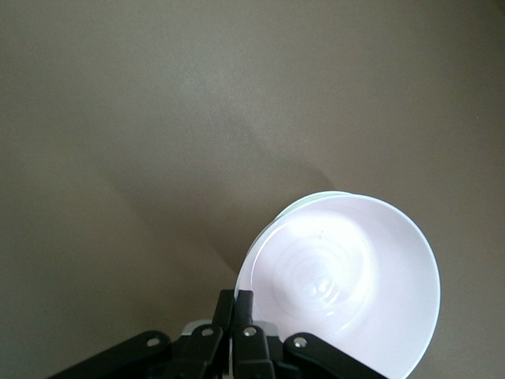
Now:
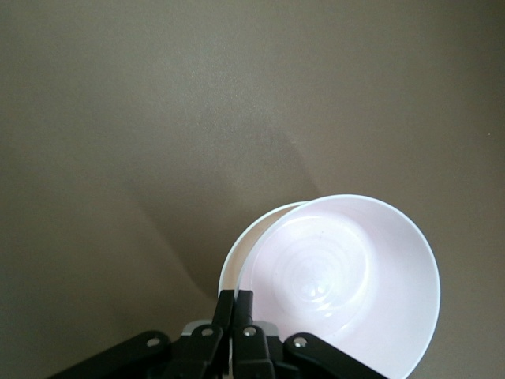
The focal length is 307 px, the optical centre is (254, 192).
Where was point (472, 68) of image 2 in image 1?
[459, 58]
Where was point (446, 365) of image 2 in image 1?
[454, 321]
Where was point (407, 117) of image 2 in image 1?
[405, 107]
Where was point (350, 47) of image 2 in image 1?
[350, 51]
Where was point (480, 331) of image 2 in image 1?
[482, 289]
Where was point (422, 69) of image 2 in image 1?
[415, 64]
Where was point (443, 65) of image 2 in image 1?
[434, 58]
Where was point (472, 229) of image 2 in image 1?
[469, 201]
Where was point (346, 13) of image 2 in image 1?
[345, 20]
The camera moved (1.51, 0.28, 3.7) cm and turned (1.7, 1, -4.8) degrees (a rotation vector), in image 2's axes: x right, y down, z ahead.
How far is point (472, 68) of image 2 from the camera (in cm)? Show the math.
Same point in image 1: (459, 58)
Lens distortion: small
Corrected for the turn = (459, 58) rotated by (-1.7, -1, 4.8) degrees = (459, 87)
Disparity in y = 87 - 68 = 19 px
Pixels from centre = 87 - 192 = -105 px
Depth = (focal length · move down - pixels from centre · move ahead) / disparity = (307 · 0.28 - (-105) · 3.7) / 19 = (85.96 - (-388.5)) / 19 = 474.46 / 19 = 25.0 cm
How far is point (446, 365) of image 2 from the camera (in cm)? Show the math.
Same point in image 1: (454, 321)
Lens distortion: small
Corrected for the turn = (454, 321) rotated by (-1.7, -1, 4.8) degrees = (437, 347)
Disparity in y = 347 - 365 = -18 px
Pixels from centre = 347 - 192 = 155 px
Depth = (focal length · move down - pixels from centre · move ahead) / disparity = (307 · 0.28 - 155 · 3.7) / (-18) = (85.96 - 573.5) / (-18) = -487.54 / (-18) = 27.1 cm
